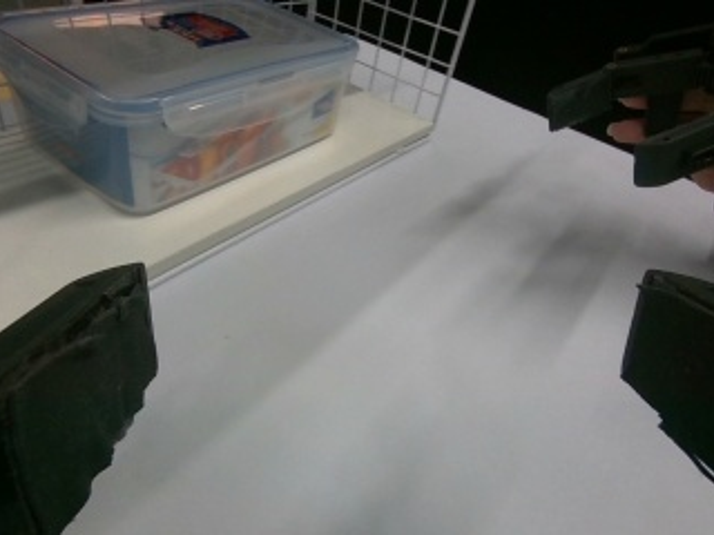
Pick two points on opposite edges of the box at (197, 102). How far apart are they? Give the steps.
True size ~ 19.3 cm
Opposite edges: (23, 116), (339, 92)
Size in the image = sqrt((339 - 23)**2 + (116 - 92)**2) = 317 px
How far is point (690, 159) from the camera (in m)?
0.221
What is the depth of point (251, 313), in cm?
24.2
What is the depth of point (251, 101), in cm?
27.6
